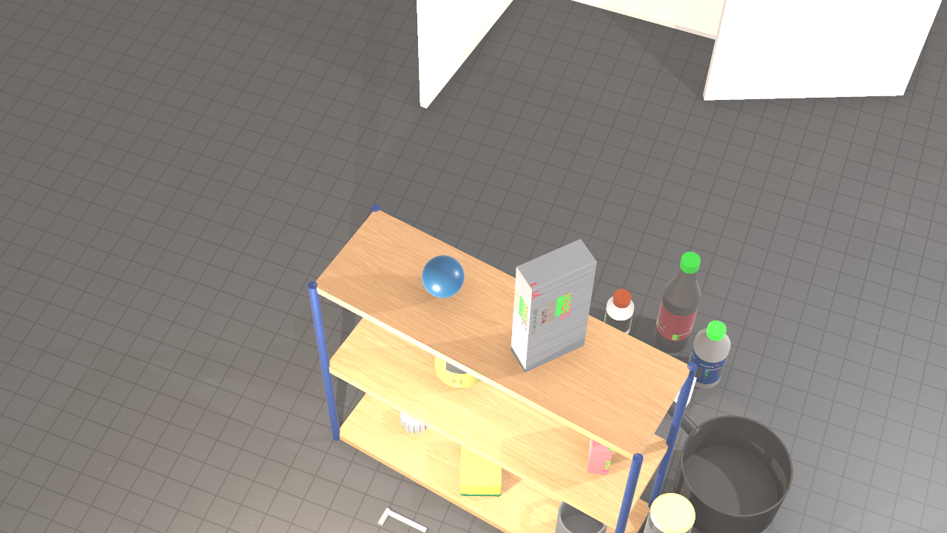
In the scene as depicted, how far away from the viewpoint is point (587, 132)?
2507 mm

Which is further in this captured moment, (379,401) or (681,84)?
(681,84)

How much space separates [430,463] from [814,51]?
1.06 m

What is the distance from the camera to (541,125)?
251.5cm

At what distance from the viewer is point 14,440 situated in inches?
83.45

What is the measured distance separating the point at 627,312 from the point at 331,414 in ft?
1.70

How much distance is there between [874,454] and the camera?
6.965 ft

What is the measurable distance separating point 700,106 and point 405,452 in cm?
93.0

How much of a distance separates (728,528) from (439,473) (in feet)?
1.49

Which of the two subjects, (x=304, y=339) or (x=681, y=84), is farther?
(x=681, y=84)

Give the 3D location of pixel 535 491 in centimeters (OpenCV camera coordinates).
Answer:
(9.6, 35.2, 206.3)

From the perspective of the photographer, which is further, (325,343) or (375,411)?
(375,411)

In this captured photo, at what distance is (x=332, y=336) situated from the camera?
7.346ft

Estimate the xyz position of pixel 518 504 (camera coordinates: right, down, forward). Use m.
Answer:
(0.069, 0.369, 2.050)

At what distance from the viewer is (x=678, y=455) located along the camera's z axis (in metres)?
2.12

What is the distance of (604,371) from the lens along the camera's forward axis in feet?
5.58

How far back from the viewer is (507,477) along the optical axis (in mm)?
2077
